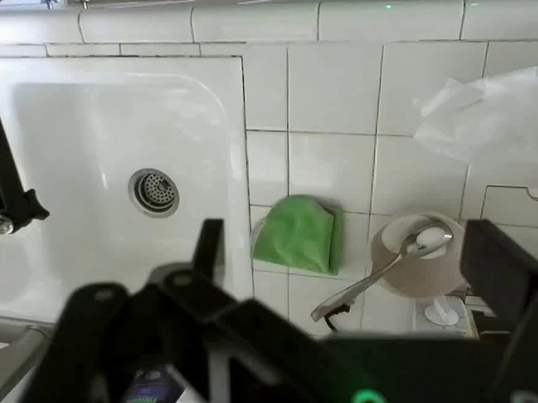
What does the green cloth measure across, in centimetres? Format: JSON
=> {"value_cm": 11.1}
How far away does the metal spoon sit from the point where this was shot, in centimetres? Format: JSON
=> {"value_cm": 56.9}
Roughly how far is the metal spoon near 415,250 from the green cloth near 299,242 in the actual scene, in centimetres? Format: JSON
=> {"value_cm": 15.3}
